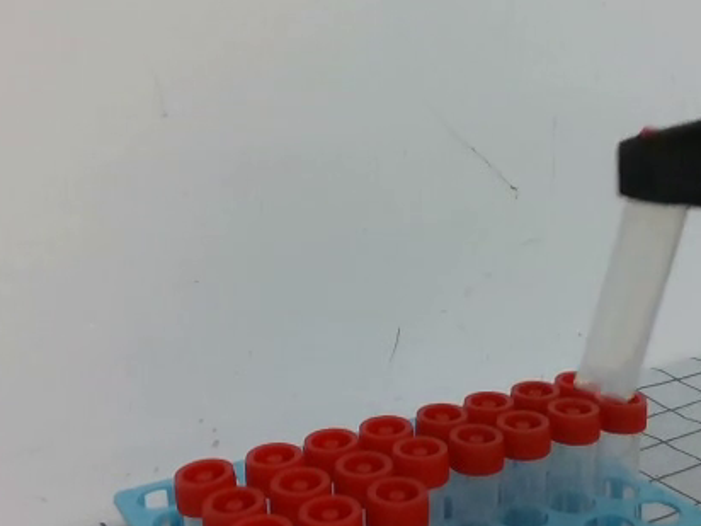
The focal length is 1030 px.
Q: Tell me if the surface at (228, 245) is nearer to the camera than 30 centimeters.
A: no
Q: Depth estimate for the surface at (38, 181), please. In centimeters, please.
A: approximately 66.2 centimeters
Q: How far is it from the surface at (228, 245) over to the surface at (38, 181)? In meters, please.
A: approximately 0.136 meters
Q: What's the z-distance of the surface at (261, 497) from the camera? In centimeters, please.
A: approximately 50.1 centimeters
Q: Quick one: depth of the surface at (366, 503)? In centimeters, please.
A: approximately 49.1 centimeters
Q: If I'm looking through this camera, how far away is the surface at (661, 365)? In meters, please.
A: approximately 0.971 meters
